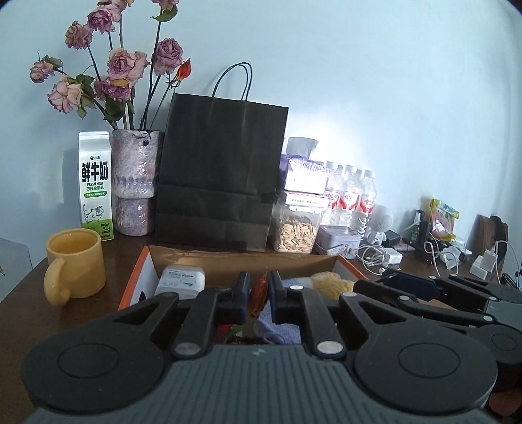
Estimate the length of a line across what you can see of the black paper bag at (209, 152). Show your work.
Physical size ~ 24.8 cm
Opposite edges: (163, 146), (279, 162)
Apparent size = sqrt((279 - 163)**2 + (162 - 146)**2) = 117 px
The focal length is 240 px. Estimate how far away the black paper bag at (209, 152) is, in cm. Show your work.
Distance from the camera = focal length * physical size / apparent size = 240 * 24.8 / 117 = 50.9 cm
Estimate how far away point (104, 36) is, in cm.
41.5
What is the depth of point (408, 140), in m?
0.662
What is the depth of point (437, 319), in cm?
9.9
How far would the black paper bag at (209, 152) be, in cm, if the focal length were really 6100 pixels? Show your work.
Distance from the camera = focal length * physical size / apparent size = 6100 * 24.8 / 117 = 1293.0 cm
